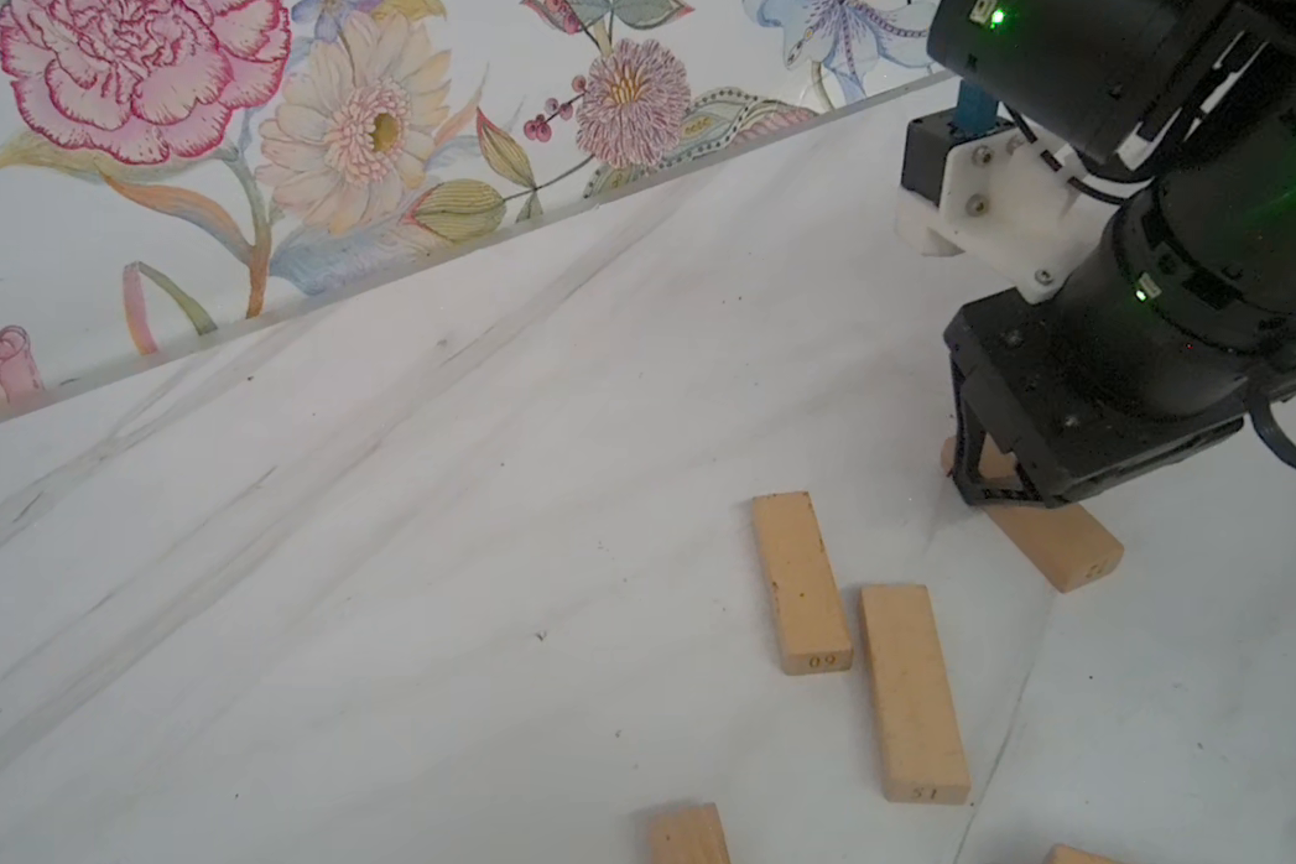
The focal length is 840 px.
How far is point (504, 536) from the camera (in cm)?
39.0
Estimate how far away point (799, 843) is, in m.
0.28
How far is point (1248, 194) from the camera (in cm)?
20.4
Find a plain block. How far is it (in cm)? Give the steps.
Position in the image: (920, 738)
Endpoints: (899, 585), (929, 802)
Apparent size = sqrt((929 - 899)**2 + (802 - 585)**2) = 219 px
True size ~ 7.5 cm
Depth = focal length * true size / apparent size = 840 * 7.5 / 219 = 28.8 cm
